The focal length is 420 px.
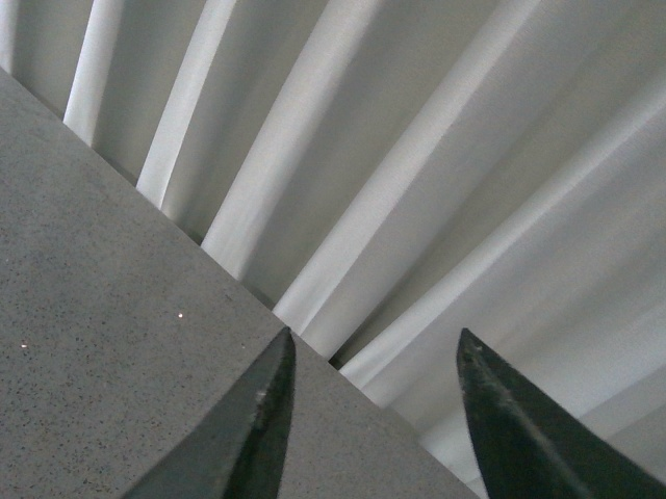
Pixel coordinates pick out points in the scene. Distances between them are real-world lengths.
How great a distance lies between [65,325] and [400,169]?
0.380m

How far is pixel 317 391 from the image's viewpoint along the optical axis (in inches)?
21.21

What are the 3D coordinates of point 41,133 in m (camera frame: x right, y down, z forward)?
(-0.436, -0.183, 0.615)

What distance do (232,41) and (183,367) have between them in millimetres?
393

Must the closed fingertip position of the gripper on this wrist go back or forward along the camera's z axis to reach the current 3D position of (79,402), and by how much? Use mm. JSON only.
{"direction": "forward", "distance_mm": 259}

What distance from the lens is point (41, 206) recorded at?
508mm

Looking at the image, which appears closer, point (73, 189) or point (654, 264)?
point (654, 264)

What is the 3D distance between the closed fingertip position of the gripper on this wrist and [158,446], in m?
0.349

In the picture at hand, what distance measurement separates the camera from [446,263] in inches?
20.20

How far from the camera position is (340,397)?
0.555m

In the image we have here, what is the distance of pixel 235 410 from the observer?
7.1cm

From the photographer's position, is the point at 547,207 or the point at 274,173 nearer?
the point at 547,207

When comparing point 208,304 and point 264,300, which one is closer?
point 208,304

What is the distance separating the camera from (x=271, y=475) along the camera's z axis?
0.261 feet

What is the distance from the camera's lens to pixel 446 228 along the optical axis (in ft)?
1.626

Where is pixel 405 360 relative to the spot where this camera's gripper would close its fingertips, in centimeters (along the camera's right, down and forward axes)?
(8.5, 11.4, 43.7)

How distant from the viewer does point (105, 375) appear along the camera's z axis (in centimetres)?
39.2

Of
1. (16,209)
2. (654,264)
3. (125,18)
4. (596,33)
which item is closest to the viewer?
(596,33)

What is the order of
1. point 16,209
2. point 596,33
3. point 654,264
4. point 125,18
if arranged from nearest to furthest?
point 596,33, point 654,264, point 16,209, point 125,18

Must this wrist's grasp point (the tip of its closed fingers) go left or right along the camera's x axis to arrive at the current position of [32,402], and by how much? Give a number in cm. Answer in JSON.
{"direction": "left", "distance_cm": 25.6}

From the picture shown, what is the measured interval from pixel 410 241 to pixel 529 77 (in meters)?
0.208

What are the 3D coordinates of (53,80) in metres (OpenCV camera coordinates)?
(-0.454, -0.286, 0.670)

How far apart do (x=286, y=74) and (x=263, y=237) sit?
0.216m

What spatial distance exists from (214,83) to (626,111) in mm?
460

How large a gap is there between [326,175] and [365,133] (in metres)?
0.074

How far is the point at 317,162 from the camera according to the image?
533 millimetres

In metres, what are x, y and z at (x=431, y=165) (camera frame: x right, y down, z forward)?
(0.105, -0.096, 0.441)
